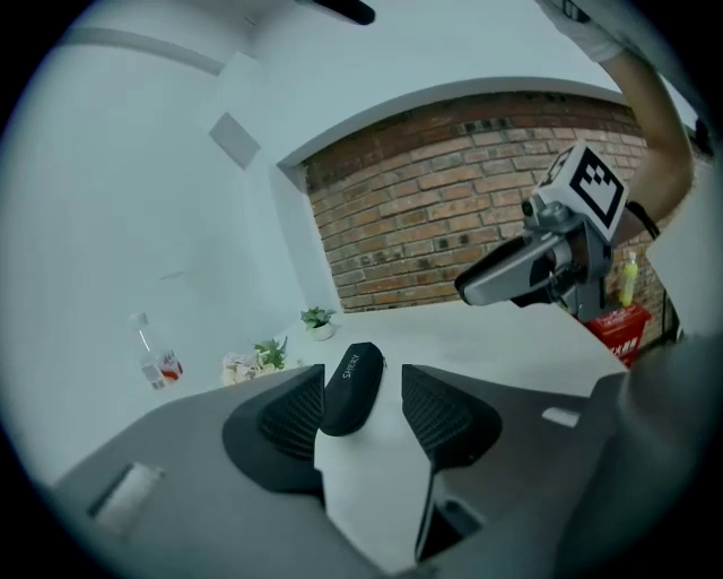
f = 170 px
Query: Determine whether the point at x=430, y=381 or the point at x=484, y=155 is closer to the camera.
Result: the point at x=430, y=381
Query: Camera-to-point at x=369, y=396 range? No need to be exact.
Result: ~0.20m
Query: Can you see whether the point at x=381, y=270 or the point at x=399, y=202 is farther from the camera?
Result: the point at x=381, y=270
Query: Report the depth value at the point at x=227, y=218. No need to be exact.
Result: ~0.51m
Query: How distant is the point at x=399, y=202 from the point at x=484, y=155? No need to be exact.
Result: ~0.36m
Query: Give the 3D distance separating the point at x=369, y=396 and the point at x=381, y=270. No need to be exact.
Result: ~0.54m
